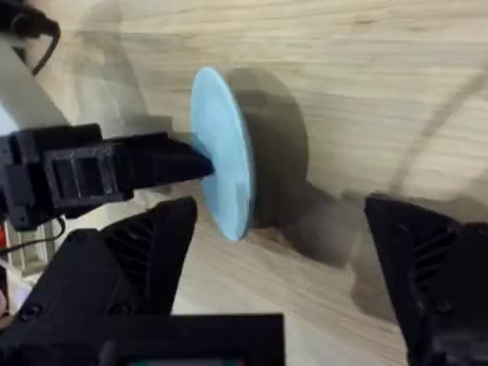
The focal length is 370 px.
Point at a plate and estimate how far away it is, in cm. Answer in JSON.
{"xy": [223, 153], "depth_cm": 24.7}
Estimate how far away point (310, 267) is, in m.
0.25
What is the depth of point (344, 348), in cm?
23.8
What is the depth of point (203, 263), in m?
0.32
